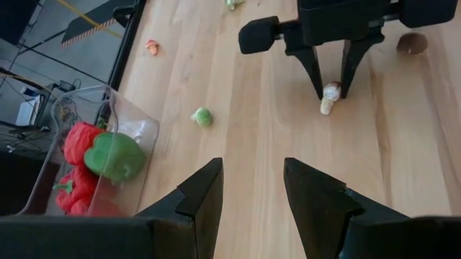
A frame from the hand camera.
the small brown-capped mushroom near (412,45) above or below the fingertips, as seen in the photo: above
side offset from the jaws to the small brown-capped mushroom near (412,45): right: 18 cm
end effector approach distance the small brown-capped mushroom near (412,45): 17 cm
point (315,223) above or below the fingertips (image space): below
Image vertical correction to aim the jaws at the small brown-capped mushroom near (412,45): up
